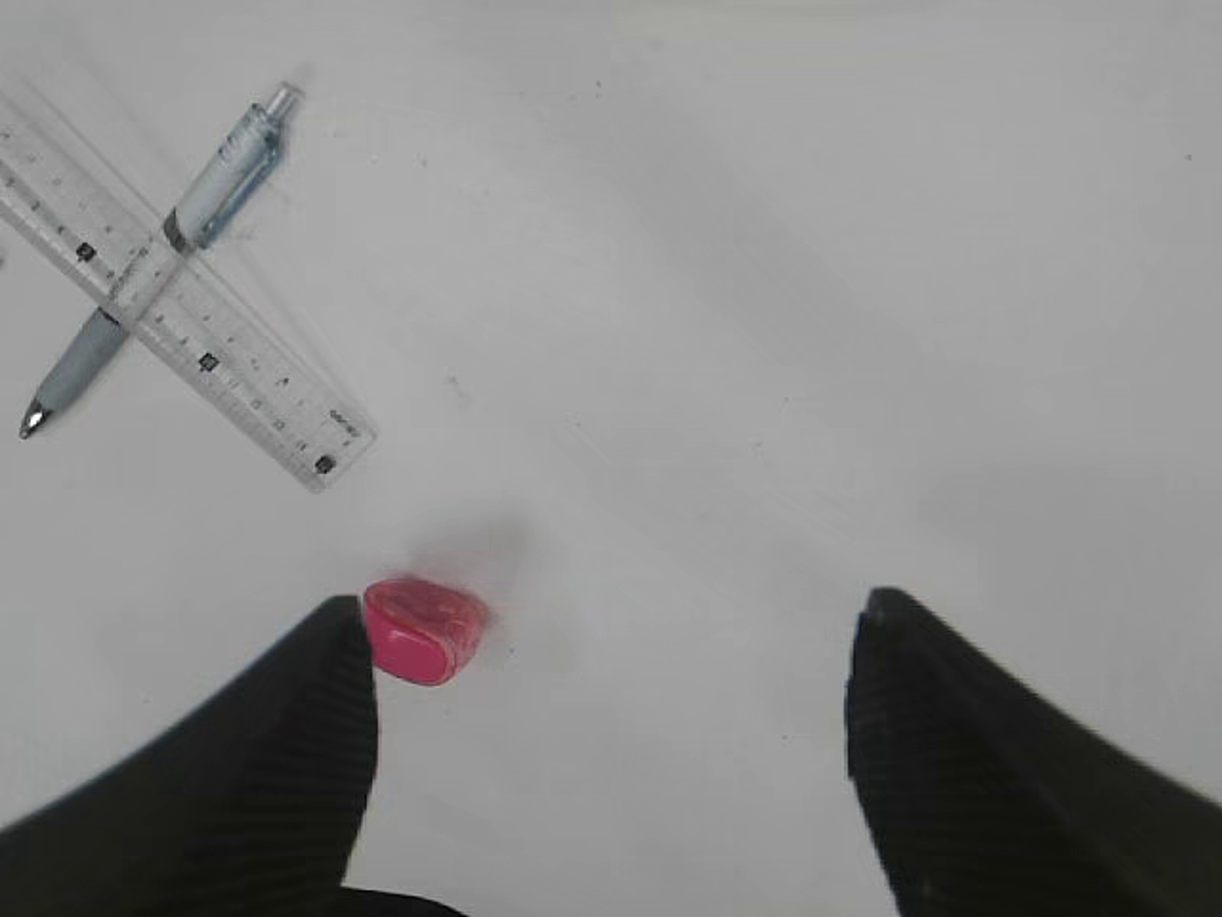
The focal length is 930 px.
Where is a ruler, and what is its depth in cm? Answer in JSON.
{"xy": [125, 266], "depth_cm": 30.5}
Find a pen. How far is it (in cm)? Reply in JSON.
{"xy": [249, 153], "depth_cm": 29.9}
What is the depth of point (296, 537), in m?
0.33
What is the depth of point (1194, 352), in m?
0.30
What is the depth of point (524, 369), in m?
0.31
